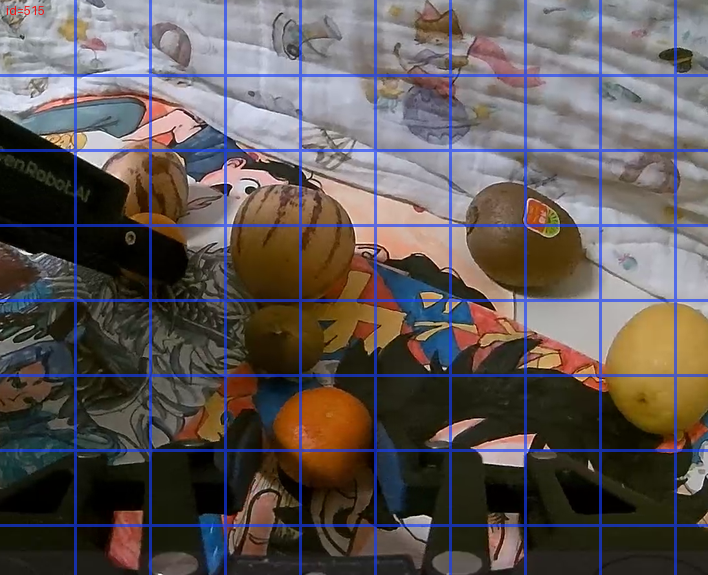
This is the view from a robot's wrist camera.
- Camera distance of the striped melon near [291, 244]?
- 18.5 centimetres
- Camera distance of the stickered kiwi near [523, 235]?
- 22.2 centimetres
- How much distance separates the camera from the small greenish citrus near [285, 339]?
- 17.3 centimetres
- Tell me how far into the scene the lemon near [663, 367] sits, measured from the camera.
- 16.2 centimetres
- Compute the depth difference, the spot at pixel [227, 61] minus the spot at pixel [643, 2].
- 10.7 centimetres
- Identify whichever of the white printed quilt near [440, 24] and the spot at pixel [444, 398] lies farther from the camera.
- the white printed quilt near [440, 24]
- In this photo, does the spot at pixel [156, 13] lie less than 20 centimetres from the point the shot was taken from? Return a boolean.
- false
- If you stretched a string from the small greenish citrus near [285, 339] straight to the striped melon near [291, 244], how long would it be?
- 3.7 centimetres
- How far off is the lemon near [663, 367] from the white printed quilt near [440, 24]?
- 19.4 centimetres
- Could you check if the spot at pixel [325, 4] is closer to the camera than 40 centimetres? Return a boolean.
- true
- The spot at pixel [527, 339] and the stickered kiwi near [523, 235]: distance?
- 5.0 centimetres
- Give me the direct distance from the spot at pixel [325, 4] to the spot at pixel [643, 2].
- 17.1 centimetres
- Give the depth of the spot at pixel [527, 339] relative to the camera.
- 21.7 centimetres
